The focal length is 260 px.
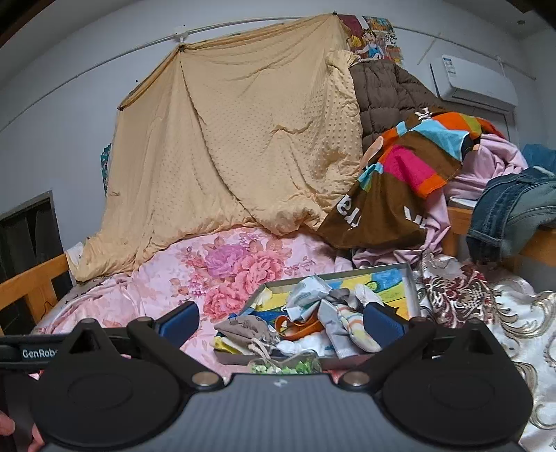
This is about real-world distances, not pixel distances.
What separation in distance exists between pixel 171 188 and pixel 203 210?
195 millimetres

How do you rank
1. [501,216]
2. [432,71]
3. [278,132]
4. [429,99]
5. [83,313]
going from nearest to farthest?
[501,216]
[83,313]
[429,99]
[278,132]
[432,71]

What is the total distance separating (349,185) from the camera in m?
0.773

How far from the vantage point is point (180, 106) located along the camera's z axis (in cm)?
102.9

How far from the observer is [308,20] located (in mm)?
1064

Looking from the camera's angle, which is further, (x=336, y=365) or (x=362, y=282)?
(x=362, y=282)

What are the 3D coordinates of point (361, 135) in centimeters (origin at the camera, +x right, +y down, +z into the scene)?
(26.2, -34.8, 77.0)

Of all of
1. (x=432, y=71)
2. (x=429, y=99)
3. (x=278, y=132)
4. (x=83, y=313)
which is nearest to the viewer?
(x=83, y=313)

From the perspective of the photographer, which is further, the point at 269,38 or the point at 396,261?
the point at 269,38

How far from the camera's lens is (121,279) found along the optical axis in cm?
71.5

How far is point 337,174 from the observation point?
2.669ft

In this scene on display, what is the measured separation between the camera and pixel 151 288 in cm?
67.9

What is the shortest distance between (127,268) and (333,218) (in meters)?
0.707

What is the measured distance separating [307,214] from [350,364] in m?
0.519

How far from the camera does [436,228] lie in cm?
51.6

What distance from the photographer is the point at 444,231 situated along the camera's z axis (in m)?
0.505

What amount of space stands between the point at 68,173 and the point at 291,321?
1637 millimetres

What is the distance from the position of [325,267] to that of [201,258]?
37.6 cm

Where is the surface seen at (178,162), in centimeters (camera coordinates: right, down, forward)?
(-42.4, -32.6, 96.8)

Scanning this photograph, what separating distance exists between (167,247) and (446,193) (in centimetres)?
85.8

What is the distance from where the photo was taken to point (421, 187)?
499 millimetres

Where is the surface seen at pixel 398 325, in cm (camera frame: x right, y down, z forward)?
(4.7, 3.4, 9.3)

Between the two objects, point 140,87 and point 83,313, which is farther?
point 140,87
